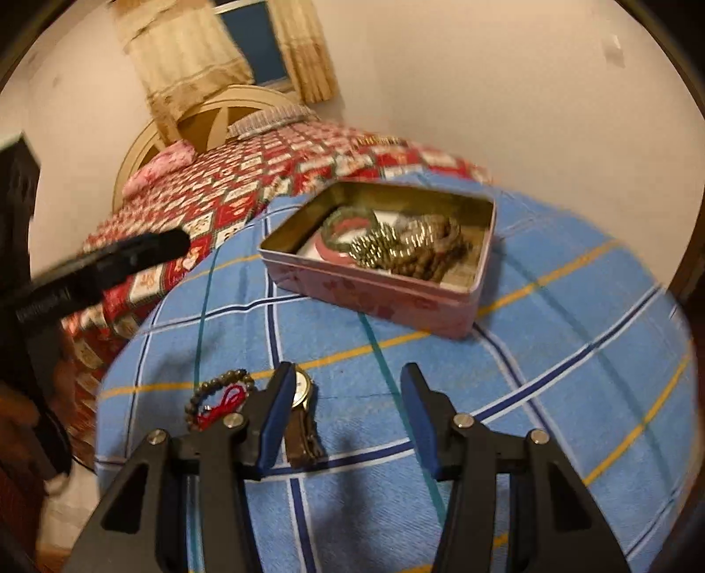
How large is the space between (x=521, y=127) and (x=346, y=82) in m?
1.55

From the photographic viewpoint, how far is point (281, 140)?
1053 mm

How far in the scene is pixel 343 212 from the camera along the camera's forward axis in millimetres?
300

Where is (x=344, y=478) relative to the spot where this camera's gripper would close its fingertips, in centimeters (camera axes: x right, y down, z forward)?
(-0.1, 6.6, 0.3)

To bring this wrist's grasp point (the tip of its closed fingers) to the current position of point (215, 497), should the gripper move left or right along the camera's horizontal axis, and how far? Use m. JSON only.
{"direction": "left", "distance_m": 0.031}

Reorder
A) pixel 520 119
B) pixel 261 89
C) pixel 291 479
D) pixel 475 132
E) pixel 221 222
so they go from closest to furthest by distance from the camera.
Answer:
pixel 291 479
pixel 221 222
pixel 520 119
pixel 475 132
pixel 261 89

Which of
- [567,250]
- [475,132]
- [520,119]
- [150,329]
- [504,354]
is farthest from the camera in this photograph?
[475,132]

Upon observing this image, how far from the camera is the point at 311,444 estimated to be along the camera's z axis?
0.458 ft

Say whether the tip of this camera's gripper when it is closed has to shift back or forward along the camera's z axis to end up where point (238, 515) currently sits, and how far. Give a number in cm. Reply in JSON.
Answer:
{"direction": "back", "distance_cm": 8.7}

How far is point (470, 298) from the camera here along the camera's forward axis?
0.16 m

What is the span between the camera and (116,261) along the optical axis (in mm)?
96

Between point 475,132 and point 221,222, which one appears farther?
point 475,132

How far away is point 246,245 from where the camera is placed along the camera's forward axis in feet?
1.06

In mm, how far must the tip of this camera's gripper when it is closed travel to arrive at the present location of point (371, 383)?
53

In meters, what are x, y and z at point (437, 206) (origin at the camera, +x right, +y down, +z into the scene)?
(0.102, -0.104, 0.273)

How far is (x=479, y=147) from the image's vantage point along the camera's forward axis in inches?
48.63

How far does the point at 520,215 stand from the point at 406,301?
0.21 m

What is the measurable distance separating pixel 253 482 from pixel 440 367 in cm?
14.5

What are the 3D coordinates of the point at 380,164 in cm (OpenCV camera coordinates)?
(6.8, -25.8, 46.4)

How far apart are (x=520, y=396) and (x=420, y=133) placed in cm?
209.8

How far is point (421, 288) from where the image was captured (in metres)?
0.17

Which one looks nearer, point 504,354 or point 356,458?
point 356,458

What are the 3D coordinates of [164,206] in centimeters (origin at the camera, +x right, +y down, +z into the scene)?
(-63.0, -33.1, 74.9)

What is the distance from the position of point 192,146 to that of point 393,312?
2186mm

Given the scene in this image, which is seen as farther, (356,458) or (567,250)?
(567,250)

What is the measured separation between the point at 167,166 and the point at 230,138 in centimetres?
47.5

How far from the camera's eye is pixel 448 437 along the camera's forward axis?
0.07 m
